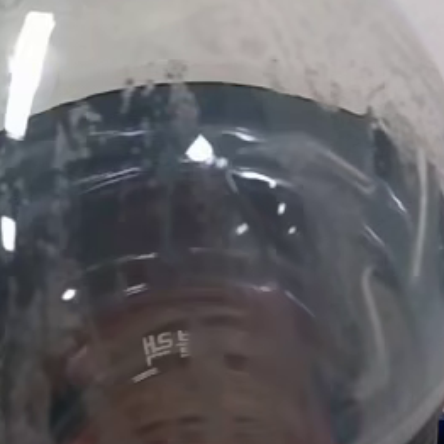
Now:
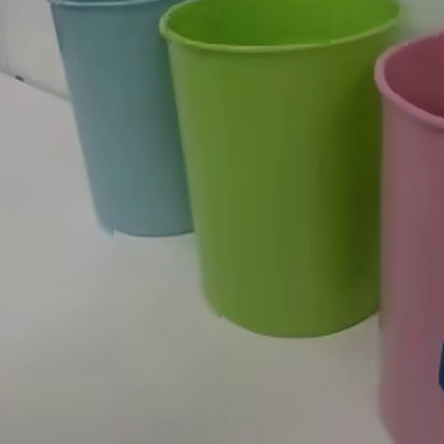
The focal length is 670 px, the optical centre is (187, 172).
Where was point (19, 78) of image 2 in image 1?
out of view
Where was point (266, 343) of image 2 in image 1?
out of view
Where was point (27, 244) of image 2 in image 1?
out of view
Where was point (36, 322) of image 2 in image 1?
out of view
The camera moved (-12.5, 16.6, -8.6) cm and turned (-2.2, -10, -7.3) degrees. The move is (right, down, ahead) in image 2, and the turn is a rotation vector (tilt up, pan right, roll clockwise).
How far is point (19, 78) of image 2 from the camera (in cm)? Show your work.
Match in image 1: out of view, so can't triangulate
Depth by eye ≈ 105.4 cm
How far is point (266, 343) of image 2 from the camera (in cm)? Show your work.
Match in image 1: out of view, so can't triangulate
Depth by eye ≈ 48.3 cm
